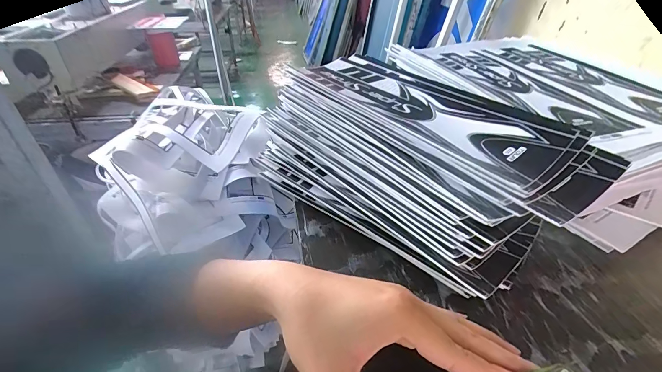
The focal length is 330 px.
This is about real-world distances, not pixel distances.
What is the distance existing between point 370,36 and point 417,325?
2.021 meters

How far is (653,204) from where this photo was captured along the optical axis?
0.335 metres

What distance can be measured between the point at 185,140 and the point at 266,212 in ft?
0.599

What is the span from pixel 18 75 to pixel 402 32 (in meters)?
1.550

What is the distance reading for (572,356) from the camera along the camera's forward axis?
233 mm

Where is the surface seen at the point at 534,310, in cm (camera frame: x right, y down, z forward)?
(16.4, 10.0, 26.2)

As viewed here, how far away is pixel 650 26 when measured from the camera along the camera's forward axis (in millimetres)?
798

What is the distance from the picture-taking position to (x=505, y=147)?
0.241 meters

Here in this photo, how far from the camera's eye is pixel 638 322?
0.832 ft

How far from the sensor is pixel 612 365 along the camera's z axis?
230 millimetres

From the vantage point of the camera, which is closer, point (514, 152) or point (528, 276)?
point (514, 152)

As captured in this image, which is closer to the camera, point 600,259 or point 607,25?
point 600,259

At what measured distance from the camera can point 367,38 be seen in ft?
6.605

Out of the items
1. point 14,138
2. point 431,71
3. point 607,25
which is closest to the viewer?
point 431,71

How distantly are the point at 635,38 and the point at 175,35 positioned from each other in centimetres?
250.4

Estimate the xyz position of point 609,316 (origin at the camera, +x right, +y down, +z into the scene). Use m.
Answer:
(0.220, 0.103, 0.257)

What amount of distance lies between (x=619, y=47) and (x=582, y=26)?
15.4 centimetres

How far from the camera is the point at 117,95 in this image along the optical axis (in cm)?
147.3

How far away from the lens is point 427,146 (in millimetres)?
257

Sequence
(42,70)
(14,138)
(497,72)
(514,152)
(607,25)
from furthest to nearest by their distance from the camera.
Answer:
(42,70) > (607,25) > (14,138) > (497,72) > (514,152)

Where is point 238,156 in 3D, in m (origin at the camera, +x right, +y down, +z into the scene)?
(-0.159, -0.051, 0.561)

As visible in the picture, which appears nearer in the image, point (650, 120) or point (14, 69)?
point (650, 120)

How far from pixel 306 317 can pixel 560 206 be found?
0.176m
